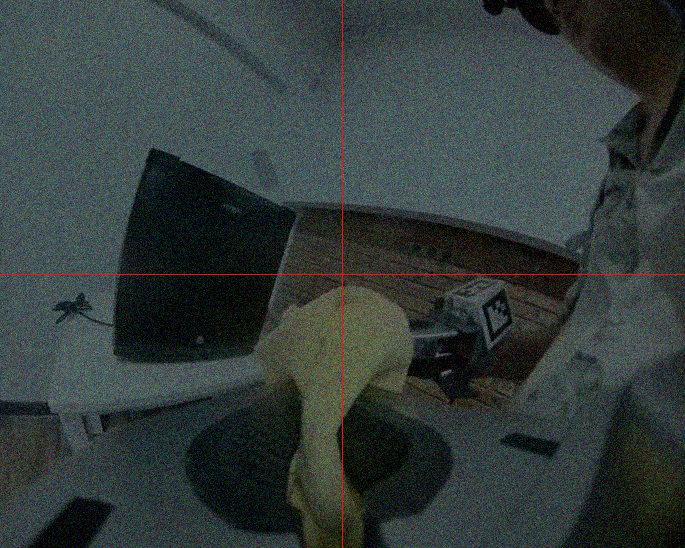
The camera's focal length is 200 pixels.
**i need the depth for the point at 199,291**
about 397 mm

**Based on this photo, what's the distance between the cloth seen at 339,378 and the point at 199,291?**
about 455 mm

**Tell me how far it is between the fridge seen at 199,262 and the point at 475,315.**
about 509 mm

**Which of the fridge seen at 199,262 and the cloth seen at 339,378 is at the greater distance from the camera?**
the fridge

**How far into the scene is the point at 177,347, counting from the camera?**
about 372 mm

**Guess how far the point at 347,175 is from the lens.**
about 956 mm

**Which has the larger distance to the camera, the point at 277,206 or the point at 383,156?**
the point at 383,156

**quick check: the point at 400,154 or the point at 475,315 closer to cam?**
the point at 475,315

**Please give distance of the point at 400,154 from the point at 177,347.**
about 1079 mm

